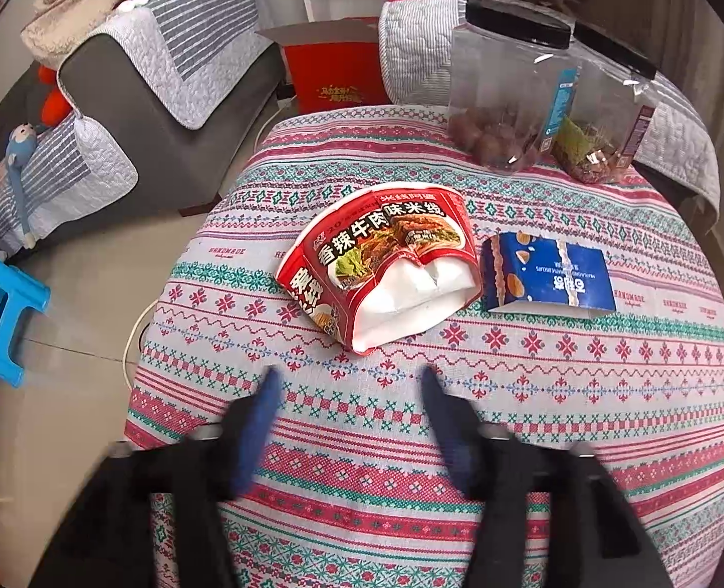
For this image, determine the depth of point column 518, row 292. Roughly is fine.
18cm
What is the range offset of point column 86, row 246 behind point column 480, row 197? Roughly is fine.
45cm
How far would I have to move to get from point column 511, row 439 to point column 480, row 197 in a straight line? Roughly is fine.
23cm
